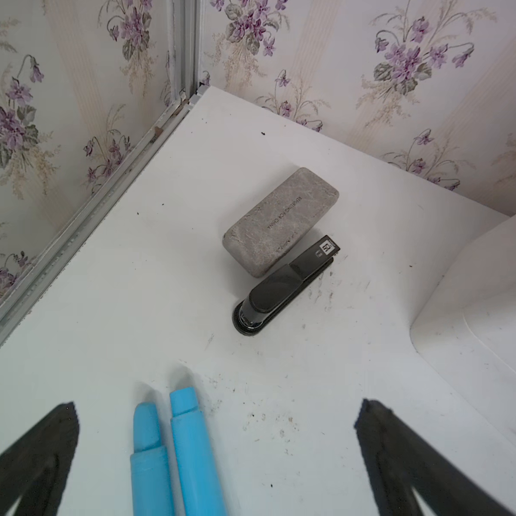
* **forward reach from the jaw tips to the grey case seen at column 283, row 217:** 0.27 m
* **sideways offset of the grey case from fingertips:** right: 0.08 m
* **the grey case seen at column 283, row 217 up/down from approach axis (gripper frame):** down: 0.04 m
